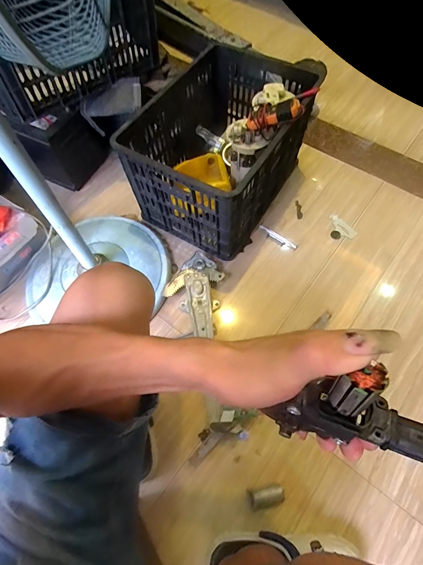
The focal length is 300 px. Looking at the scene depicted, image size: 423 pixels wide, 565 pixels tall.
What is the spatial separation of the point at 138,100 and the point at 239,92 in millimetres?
323

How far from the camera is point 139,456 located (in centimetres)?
36.7

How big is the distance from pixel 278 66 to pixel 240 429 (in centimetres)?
91.8

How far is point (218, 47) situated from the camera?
2.635 ft

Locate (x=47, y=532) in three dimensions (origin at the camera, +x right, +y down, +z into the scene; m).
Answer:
(-0.166, 0.254, 0.302)

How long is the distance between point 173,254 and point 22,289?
0.42m

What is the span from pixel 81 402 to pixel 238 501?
50.2cm

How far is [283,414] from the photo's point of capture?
0.740ft

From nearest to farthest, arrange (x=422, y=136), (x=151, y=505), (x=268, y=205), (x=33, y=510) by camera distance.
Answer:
(x=33, y=510), (x=151, y=505), (x=268, y=205), (x=422, y=136)

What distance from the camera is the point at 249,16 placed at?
4.669 ft

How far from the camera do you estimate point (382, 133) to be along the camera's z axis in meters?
1.03

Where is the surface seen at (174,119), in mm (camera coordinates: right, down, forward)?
(-102, -451, 823)

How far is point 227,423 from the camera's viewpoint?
24.62 inches

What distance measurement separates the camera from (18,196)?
2.818 ft

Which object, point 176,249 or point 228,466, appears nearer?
point 228,466

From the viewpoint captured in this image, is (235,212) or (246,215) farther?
(246,215)

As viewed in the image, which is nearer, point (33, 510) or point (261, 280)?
point (33, 510)

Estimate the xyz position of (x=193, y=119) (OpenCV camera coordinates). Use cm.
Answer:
(-5.5, -49.2, 89.5)

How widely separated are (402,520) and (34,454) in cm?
68.3

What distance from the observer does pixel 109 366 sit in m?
0.24

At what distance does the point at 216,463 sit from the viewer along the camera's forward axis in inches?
24.64

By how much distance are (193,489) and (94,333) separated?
1.711 feet

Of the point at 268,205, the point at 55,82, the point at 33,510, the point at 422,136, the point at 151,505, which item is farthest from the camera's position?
the point at 422,136
